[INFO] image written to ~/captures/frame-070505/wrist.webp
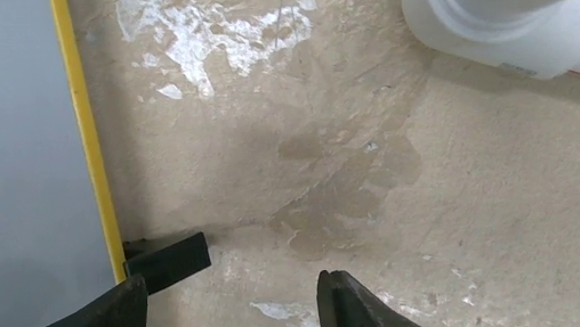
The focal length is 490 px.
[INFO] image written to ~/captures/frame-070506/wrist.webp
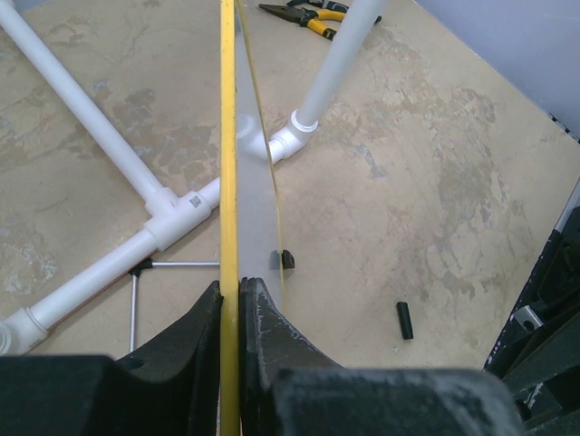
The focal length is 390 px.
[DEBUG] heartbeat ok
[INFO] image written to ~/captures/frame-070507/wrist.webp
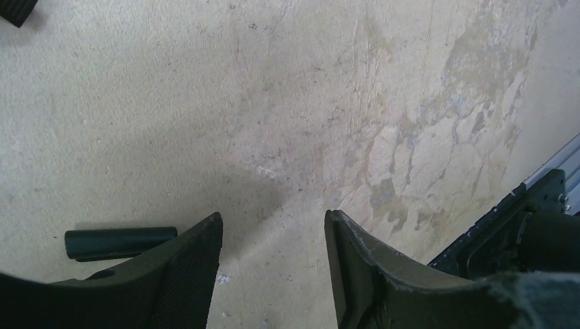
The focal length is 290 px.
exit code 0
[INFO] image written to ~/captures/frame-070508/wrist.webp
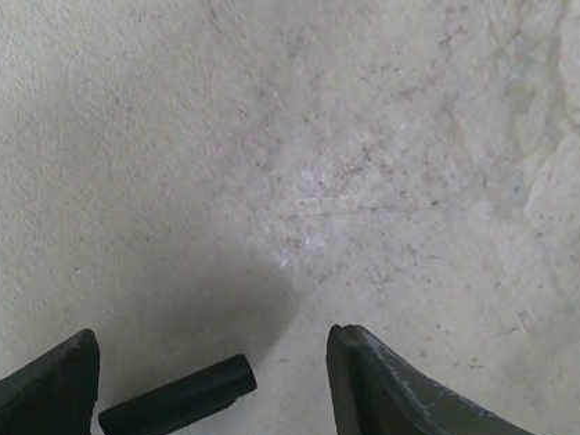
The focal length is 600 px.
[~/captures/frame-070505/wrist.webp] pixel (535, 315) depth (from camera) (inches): 7
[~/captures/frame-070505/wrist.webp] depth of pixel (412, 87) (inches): 7
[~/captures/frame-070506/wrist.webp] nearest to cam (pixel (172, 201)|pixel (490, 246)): pixel (172, 201)
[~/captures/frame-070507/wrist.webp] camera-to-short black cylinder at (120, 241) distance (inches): 5
